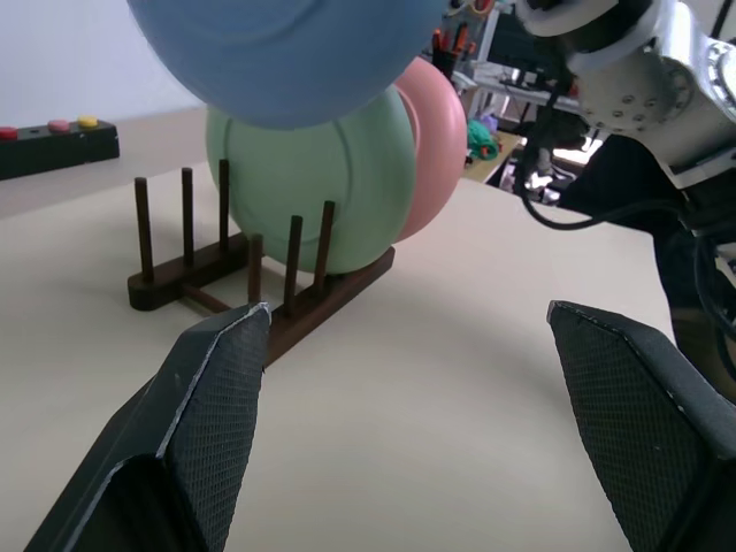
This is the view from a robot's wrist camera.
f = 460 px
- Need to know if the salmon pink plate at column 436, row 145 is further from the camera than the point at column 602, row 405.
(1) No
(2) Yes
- 2
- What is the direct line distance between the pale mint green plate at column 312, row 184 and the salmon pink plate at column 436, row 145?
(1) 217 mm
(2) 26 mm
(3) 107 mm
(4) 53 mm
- 3
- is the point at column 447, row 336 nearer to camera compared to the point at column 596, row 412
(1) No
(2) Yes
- 1
